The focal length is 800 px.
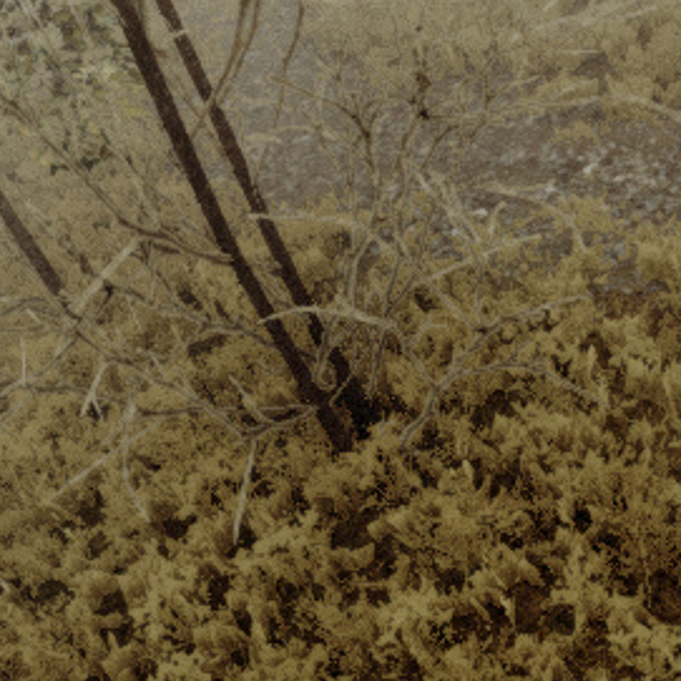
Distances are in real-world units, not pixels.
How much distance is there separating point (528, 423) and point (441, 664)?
5.81 feet

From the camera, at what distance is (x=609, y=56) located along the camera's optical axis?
949cm

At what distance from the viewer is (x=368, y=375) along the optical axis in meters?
6.48

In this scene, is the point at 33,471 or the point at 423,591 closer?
the point at 423,591

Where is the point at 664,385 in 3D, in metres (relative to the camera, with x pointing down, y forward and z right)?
(0.31, 5.35, 2.25)

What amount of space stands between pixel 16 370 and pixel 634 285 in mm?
5809

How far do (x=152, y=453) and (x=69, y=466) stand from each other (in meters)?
0.76

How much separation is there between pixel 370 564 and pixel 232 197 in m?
5.77

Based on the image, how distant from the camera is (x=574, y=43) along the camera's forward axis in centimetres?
956

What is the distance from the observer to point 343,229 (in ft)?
28.7

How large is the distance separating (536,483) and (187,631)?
2565 mm

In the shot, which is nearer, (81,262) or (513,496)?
(81,262)

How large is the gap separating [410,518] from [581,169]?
178 inches

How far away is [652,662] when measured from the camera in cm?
443

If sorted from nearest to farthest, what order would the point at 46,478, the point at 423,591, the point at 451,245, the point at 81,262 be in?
the point at 81,262
the point at 423,591
the point at 46,478
the point at 451,245

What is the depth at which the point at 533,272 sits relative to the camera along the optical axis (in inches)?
280

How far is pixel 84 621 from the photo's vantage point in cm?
581

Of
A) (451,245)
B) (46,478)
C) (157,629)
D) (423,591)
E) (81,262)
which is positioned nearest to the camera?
(81,262)

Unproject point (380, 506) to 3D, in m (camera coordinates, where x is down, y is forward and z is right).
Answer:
(1.18, 5.66, 0.31)

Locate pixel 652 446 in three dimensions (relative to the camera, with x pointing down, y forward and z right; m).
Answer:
(0.75, 5.49, 2.22)

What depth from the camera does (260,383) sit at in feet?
22.1

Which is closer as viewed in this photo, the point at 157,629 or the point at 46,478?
the point at 157,629

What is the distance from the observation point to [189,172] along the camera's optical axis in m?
4.42
